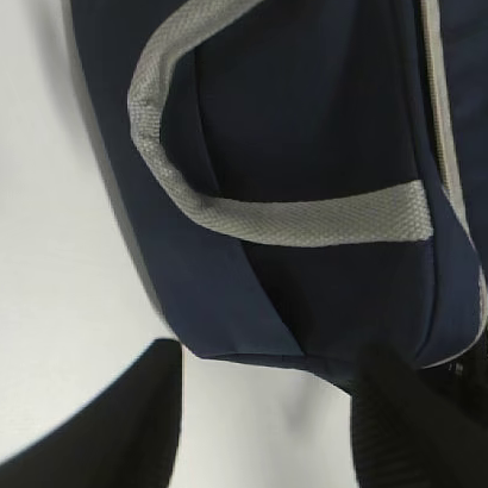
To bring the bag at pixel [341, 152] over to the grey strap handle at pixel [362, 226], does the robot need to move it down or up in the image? Down.
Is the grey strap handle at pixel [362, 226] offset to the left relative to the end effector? No.
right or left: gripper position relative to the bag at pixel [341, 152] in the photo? Left.
